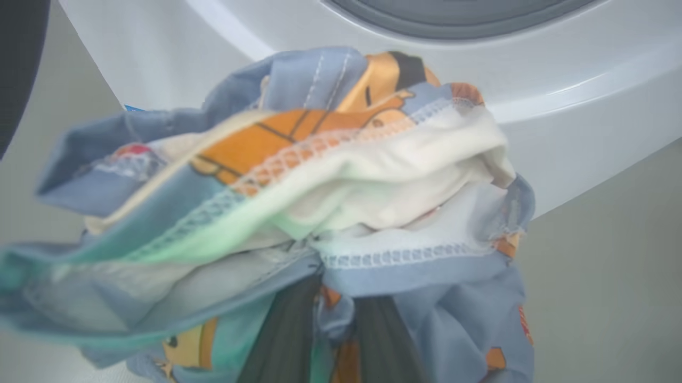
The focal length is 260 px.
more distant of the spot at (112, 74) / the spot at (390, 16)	spot at (112, 74)
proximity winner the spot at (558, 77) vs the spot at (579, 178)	spot at (558, 77)
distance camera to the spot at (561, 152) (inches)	10.3
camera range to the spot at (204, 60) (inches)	9.0
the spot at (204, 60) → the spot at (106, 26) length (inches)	3.3
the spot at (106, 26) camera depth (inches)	8.3
